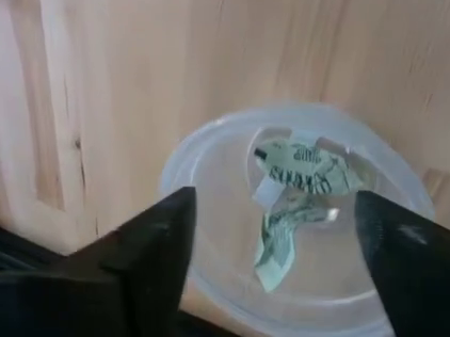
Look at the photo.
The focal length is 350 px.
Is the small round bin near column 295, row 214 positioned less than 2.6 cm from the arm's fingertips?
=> nope
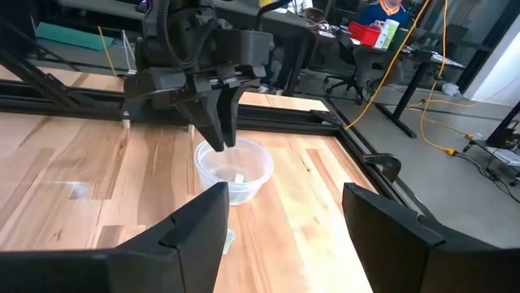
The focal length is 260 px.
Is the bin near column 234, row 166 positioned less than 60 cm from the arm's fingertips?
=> yep
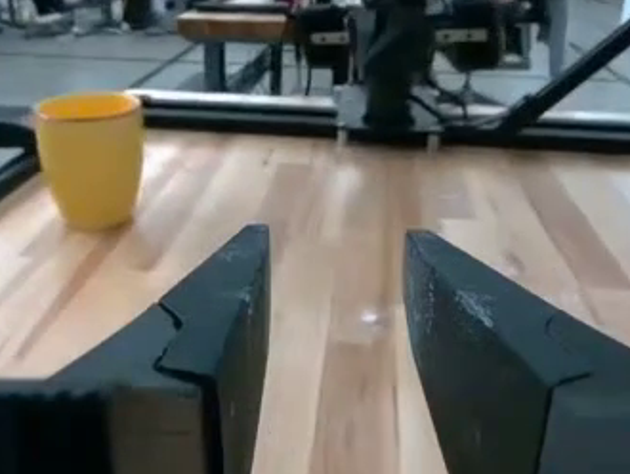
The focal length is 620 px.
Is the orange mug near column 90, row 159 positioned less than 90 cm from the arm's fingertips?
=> yep
